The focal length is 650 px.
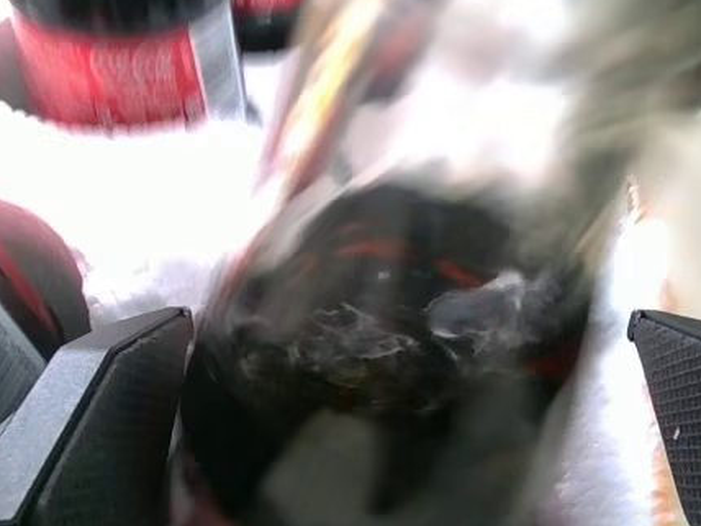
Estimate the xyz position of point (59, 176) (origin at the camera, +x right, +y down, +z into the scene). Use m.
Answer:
(-0.054, -0.016, 0.120)

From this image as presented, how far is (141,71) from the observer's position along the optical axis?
12.7 cm

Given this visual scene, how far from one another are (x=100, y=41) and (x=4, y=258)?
5.2 centimetres

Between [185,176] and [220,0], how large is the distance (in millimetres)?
39

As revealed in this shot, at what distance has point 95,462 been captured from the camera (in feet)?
0.221

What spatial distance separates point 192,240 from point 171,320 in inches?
1.02

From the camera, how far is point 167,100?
0.431 feet

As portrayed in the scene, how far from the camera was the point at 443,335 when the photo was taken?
0.073 m

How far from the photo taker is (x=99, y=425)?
0.068 metres

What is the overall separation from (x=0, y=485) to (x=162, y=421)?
29 mm

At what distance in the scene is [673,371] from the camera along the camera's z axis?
88 millimetres

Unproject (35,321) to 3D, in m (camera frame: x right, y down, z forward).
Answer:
(-0.046, 0.009, 0.093)

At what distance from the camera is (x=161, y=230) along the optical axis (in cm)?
11.5

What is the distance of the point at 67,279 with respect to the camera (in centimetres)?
10.3

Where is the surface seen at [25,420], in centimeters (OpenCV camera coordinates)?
(-3.4, 1.6, 6.6)

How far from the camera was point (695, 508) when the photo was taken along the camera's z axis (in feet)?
0.272
